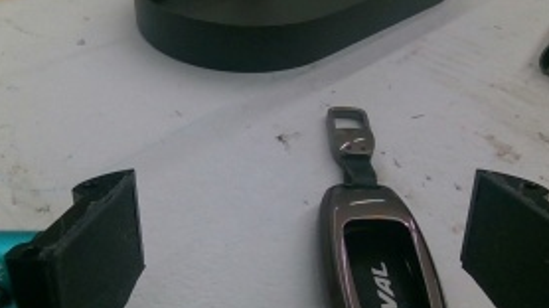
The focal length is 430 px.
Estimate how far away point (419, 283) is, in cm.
15.0
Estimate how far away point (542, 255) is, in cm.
7.8
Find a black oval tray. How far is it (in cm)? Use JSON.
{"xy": [241, 12], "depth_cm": 31.6}
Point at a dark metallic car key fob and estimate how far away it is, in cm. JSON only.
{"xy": [382, 281], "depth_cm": 15.1}
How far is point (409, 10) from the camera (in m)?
0.32
